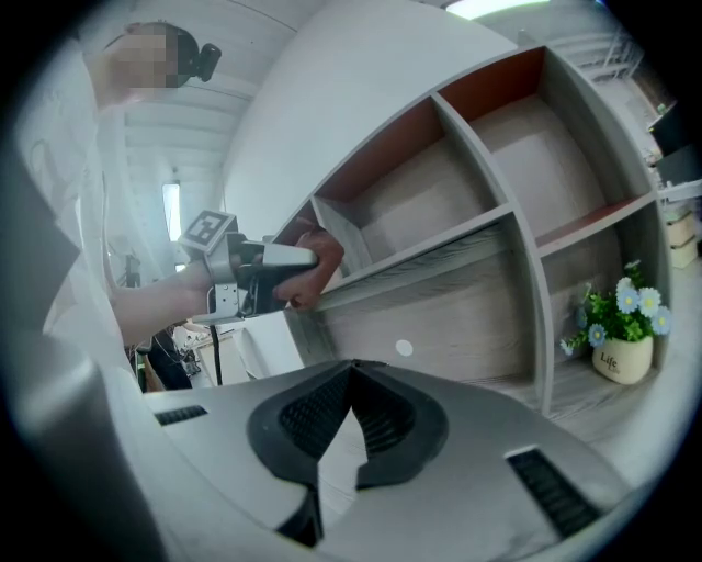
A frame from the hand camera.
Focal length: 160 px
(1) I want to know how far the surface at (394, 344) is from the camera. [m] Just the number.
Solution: 0.441
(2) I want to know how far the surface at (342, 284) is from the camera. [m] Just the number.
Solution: 0.342
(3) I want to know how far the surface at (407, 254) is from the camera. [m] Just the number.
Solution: 0.246
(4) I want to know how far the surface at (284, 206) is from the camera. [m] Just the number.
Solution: 0.663
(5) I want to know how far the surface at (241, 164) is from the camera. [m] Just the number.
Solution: 0.986
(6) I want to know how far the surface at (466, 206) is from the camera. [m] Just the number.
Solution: 0.276
